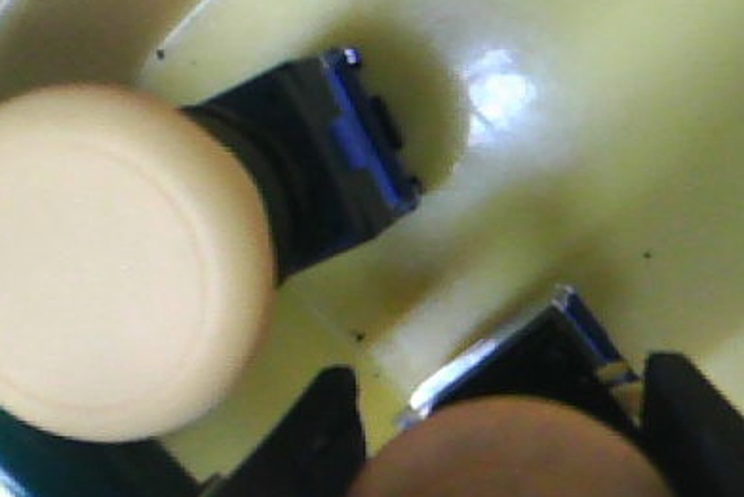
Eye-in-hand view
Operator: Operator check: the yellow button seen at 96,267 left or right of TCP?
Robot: Left.
